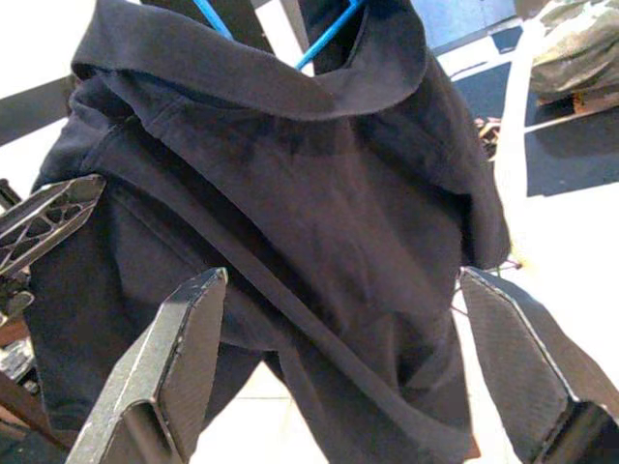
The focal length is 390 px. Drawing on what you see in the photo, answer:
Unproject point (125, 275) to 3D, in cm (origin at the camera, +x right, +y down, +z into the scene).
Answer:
(-10.3, 2.6, 21.8)

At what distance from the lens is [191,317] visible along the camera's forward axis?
83 millimetres

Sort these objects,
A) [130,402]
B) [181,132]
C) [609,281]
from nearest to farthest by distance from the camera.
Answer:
[130,402] → [181,132] → [609,281]

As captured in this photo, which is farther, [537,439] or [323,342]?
[323,342]

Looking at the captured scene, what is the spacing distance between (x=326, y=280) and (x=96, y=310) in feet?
0.459

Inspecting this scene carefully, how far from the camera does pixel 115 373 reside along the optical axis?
7.2 cm

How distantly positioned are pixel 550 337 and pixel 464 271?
0.034 metres

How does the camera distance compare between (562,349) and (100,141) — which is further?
(100,141)

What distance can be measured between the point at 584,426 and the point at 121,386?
7.9 cm

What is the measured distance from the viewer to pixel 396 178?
0.317 meters

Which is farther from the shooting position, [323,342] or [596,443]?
[323,342]

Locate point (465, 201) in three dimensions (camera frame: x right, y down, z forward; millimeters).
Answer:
(139, -24, 349)

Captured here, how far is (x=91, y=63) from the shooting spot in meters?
0.187

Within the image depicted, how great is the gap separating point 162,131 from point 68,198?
0.225 feet

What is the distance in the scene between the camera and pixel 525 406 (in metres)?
0.078

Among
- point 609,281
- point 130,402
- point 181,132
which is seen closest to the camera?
point 130,402

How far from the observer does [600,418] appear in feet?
0.211

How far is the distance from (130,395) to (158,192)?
153 mm

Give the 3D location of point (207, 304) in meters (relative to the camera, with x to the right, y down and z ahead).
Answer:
(-0.024, 0.017, 0.091)

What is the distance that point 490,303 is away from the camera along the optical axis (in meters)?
0.093

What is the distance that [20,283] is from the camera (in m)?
0.212

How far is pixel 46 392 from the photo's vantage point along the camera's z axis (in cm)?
23.1
